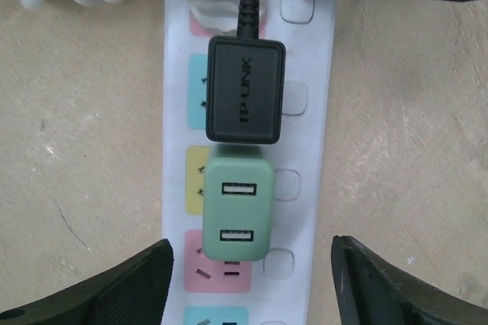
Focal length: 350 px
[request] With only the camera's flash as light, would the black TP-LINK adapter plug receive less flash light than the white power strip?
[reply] no
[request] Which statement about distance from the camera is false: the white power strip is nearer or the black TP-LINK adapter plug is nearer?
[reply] the white power strip is nearer
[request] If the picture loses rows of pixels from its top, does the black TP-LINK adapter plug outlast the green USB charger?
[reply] no
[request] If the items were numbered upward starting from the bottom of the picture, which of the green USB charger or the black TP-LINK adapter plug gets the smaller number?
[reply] the green USB charger
